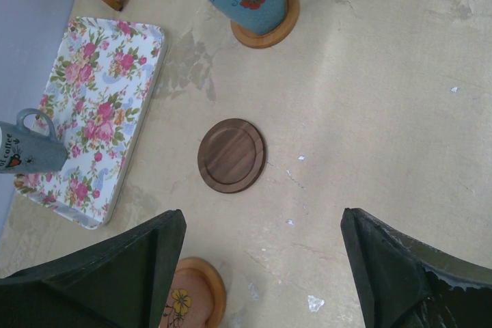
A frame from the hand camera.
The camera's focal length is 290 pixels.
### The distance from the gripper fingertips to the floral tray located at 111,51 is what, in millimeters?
Looks like 442 millimeters.

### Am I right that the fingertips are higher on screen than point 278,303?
Yes.

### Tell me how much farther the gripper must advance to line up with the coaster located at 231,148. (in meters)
Roughly 0.170 meters.

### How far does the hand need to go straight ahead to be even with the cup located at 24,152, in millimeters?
About 193 millimeters, forward only.

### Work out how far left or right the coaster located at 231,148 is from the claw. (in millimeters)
Just about 49 millimeters to the left.

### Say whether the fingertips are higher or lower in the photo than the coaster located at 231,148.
The fingertips are lower in the photo.

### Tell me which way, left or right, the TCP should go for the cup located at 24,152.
I'm going with left.

